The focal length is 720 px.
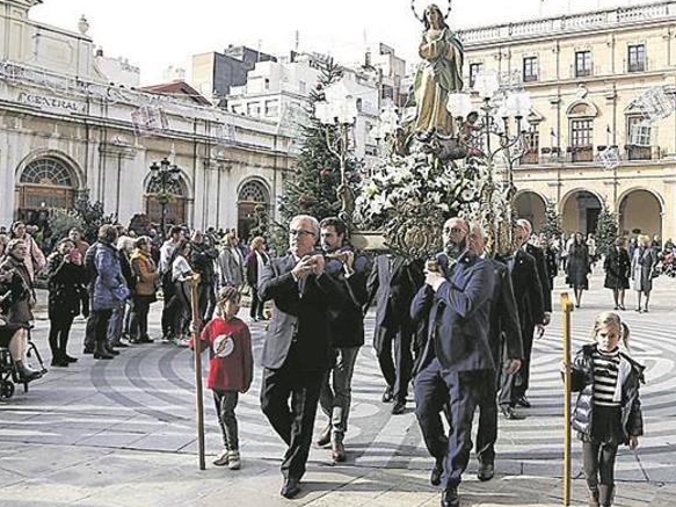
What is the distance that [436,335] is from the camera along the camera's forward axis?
4885 mm

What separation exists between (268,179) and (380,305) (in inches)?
1309

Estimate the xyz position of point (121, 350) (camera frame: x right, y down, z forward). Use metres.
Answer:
(-3.38, 1.52, 11.31)

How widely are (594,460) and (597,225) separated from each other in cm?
4089

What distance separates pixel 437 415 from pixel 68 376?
6067 mm

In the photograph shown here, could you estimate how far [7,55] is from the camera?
106ft

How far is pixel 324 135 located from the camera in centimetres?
1928

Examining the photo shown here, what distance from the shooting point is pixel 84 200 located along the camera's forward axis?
2919 cm

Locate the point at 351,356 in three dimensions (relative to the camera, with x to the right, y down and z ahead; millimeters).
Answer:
(121, 884, 6138)

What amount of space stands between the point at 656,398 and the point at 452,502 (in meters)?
4.35

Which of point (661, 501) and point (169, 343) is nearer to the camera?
point (661, 501)

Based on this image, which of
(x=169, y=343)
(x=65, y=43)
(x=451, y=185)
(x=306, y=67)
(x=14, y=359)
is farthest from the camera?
(x=306, y=67)

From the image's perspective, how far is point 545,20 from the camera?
153ft

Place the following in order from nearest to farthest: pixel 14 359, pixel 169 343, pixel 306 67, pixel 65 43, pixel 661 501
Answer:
pixel 661 501 < pixel 14 359 < pixel 169 343 < pixel 65 43 < pixel 306 67

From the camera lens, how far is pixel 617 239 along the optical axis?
663 inches

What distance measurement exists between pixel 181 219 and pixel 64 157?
667 cm

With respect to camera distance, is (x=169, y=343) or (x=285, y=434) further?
(x=169, y=343)

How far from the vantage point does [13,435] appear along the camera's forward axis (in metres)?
6.55

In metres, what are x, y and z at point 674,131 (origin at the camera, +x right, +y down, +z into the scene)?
(20.21, -7.31, 42.63)

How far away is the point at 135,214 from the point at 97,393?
25.1m

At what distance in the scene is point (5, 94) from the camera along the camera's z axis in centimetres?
2767

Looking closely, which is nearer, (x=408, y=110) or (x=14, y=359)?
(x=14, y=359)

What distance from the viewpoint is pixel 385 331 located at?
6537mm
